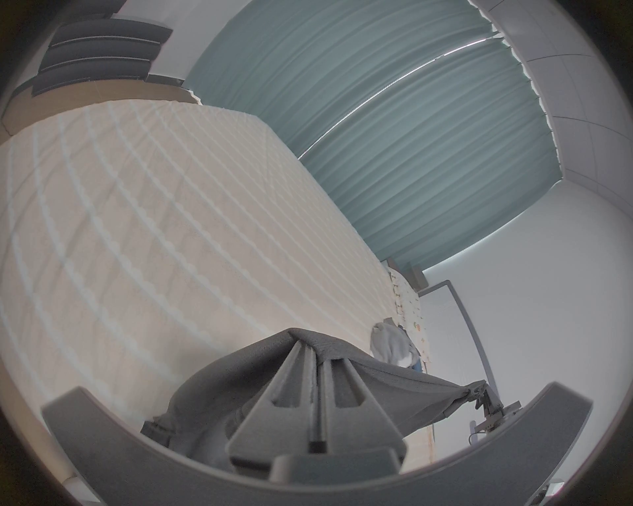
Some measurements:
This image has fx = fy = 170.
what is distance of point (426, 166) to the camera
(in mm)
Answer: About 1201 millimeters.
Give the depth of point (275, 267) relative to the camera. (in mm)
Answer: 428 millimeters or so.
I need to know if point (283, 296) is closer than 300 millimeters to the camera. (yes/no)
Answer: no
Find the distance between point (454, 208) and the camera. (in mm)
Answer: Close to 1317 millimeters.
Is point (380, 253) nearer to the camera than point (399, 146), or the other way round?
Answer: It looks like point (399, 146) is nearer.
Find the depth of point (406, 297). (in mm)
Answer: Estimated at 1156 millimeters.
